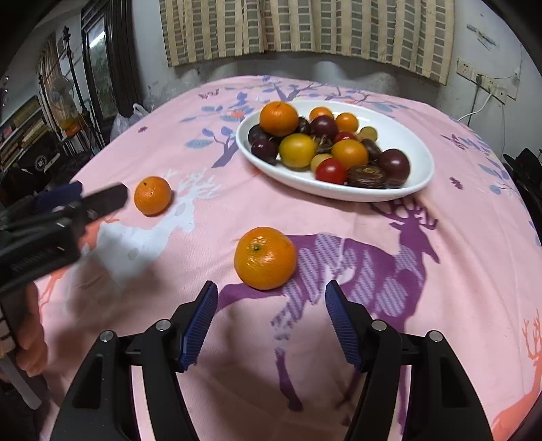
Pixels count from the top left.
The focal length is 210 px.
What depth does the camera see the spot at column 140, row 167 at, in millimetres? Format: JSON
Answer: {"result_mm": 260}
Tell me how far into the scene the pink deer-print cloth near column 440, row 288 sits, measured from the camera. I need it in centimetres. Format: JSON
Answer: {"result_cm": 12.9}
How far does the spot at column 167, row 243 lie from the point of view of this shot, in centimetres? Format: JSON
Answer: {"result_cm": 17.6}
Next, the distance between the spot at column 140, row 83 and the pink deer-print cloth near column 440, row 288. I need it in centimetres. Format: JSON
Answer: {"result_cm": 184.4}
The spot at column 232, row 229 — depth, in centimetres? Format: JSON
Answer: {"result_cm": 17.7}
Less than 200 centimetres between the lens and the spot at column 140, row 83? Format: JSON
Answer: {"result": true}
